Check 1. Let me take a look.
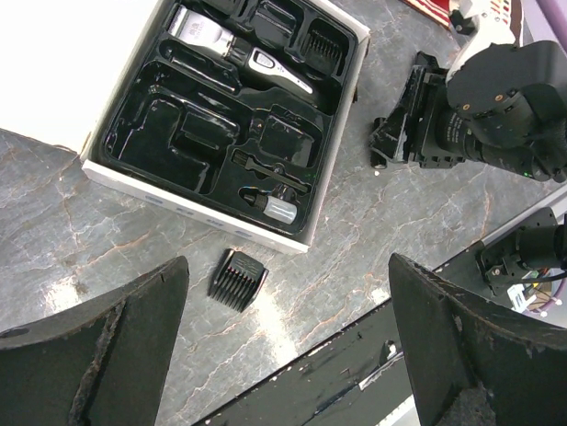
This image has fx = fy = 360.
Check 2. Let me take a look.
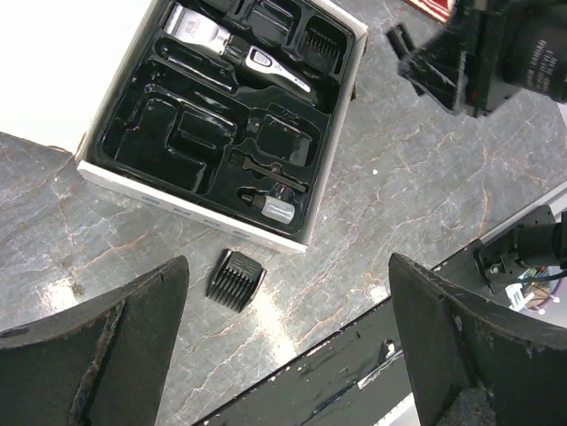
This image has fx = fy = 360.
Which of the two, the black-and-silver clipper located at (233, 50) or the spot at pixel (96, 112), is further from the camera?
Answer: The black-and-silver clipper located at (233, 50) lies farther out.
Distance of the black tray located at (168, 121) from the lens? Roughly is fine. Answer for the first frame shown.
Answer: Roughly 0.36 m from the viewpoint.
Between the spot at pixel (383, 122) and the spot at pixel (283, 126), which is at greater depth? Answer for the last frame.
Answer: Looks like the spot at pixel (383, 122).
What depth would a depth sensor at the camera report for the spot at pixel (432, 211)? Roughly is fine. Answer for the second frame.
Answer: The camera is 0.49 m from the spot at pixel (432, 211).
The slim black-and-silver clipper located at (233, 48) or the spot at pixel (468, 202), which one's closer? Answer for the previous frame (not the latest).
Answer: Looks like the slim black-and-silver clipper located at (233, 48).
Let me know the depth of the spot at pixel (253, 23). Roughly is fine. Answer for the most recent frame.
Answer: The camera is 0.37 m from the spot at pixel (253, 23).
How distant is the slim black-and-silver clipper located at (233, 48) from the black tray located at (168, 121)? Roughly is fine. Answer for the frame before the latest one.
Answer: Approximately 0.10 m.
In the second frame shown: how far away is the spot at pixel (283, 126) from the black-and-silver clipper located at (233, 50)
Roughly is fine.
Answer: About 0.09 m.
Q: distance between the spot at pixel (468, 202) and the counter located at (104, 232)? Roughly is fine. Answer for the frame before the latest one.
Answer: 0.48 m
